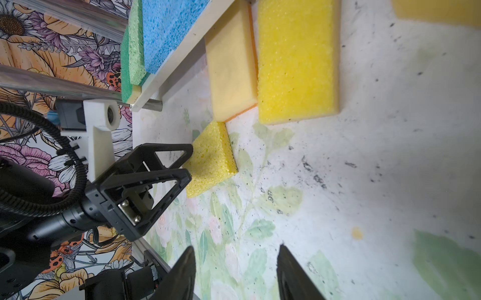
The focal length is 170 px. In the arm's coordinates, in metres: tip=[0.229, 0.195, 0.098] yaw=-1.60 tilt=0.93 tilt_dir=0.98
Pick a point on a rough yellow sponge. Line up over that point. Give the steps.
Rough yellow sponge: at (299, 25)
Spot straight below the gripper: (307, 216)
Error right in the picture: about 0.003 m
Error up in the picture: about 0.149 m
Picture right, in the arm's axes = (cos(yaw), sin(yaw)) = (cos(-1.60), sin(-1.60)) = (-0.029, -1.000)
Picture up, in the arm's axes = (-sin(yaw), cos(yaw)) = (1.000, -0.029)
Move = error right * picture right + error up * picture up = 0.003 * (-0.029, -1.000) + 0.149 * (1.000, -0.029) = (0.149, -0.007) m
Goal = tip + move = (0.229, 0.195) + (0.149, -0.007) = (0.378, 0.188) m
Length of the move = sqrt(0.149^2 + (-0.007)^2) = 0.149 m
Lined up to begin with (within 0.02 m)? 0.149 >= 0.02, so no
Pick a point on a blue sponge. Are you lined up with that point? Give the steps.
Blue sponge: at (169, 17)
Spot straight below the gripper: (307, 216)
Error right in the picture: about -0.108 m
Error up in the picture: about 0.187 m
Picture right, in the arm's axes = (cos(yaw), sin(yaw)) = (cos(-1.60), sin(-1.60)) = (-0.029, -1.000)
Picture up, in the arm's axes = (-sin(yaw), cos(yaw)) = (1.000, -0.029)
Move = error right * picture right + error up * picture up = -0.108 * (-0.029, -1.000) + 0.187 * (1.000, -0.029) = (0.190, 0.103) m
Goal = tip + move = (0.229, 0.195) + (0.190, 0.103) = (0.419, 0.298) m
Length of the move = sqrt(0.190^2 + 0.103^2) = 0.216 m
Lined up (within 0.02 m)? 0.216 >= 0.02, so no
